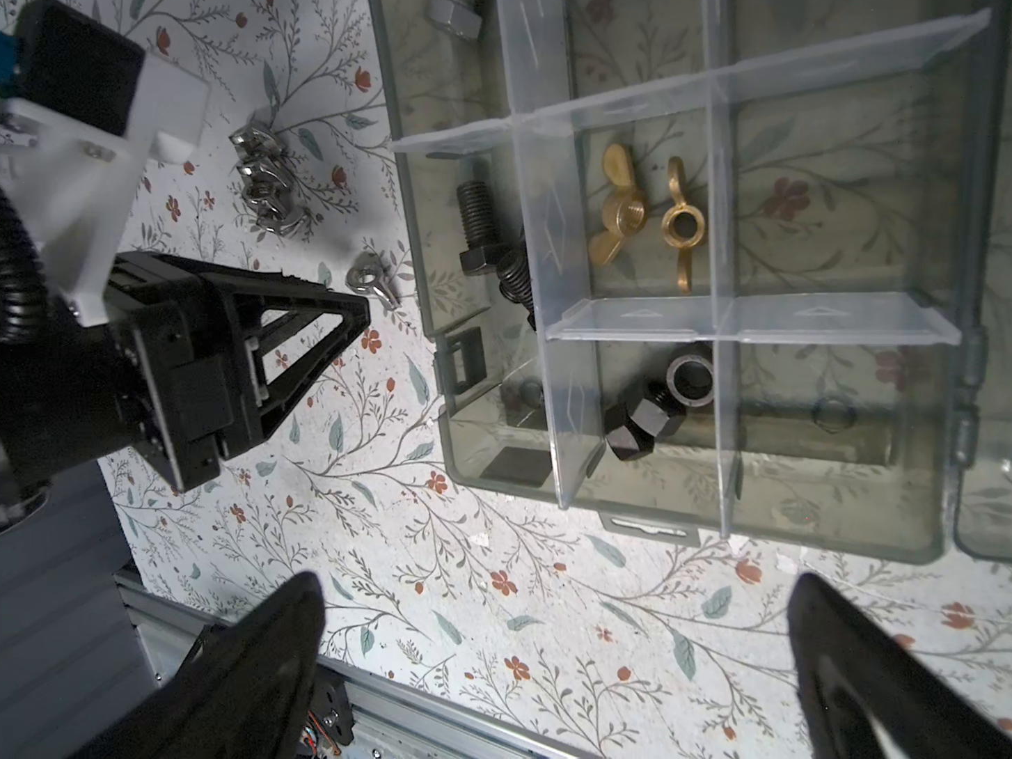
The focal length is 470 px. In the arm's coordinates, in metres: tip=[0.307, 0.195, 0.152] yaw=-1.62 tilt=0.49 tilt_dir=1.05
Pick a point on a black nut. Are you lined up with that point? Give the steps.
Black nut: pixel (630, 441)
Going straight down, the gripper lands at: (677, 385)
Offset right in the image ≈ -0.018 m
Offset up in the image ≈ -0.025 m
Image right, in the arm's axes = (cos(yaw), sin(yaw)) = (cos(-1.62), sin(-1.62)) = (-0.049, -0.999)
Image up, in the arm's axes = (-sin(yaw), cos(yaw)) = (0.999, -0.049)
Move = offset right × image right + offset up × image up = -0.018 × (-0.049, -0.999) + (-0.025) × (0.999, -0.049) = (-0.024, 0.019) m
Goal = tip + move = (0.307, 0.195) + (-0.024, 0.019) = (0.283, 0.214) m
Distance to move = √((-0.024)² + 0.019²) = 0.031 m
Lined up (within 0.02 m)? 0.031 ≥ 0.02, so no
